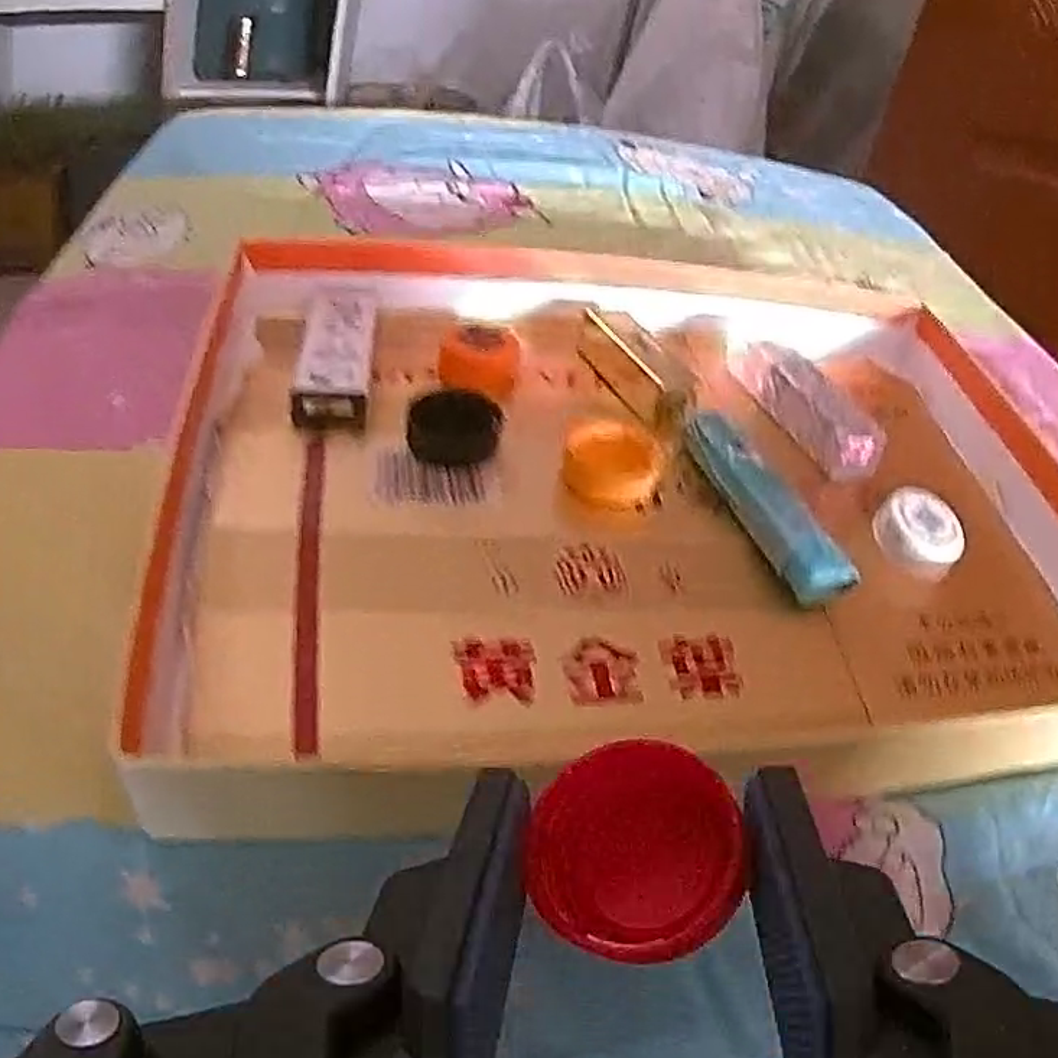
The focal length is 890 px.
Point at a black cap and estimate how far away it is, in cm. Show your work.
Position in the image: (452, 425)
Endpoints: (406, 427), (500, 427)
Apparent span = 500 − 406 = 94 px
Actual span ≈ 2.9 cm
Distance from the camera = focal length × actual span ÷ apparent span = 890 × 2.9 ÷ 94 = 27.5 cm
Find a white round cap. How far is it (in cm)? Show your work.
Position in the image: (918, 529)
Endpoints: (885, 498), (951, 565)
Apparent span = √((951 − 885)² + (565 − 498)²) = 94 px
Actual span ≈ 3.1 cm
Distance from the camera = focal length × actual span ÷ apparent span = 890 × 3.1 ÷ 94 = 29.4 cm
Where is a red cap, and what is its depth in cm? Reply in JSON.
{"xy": [637, 834], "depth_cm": 11.9}
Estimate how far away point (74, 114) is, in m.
1.420
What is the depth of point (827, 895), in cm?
9.1
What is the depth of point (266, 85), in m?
1.401
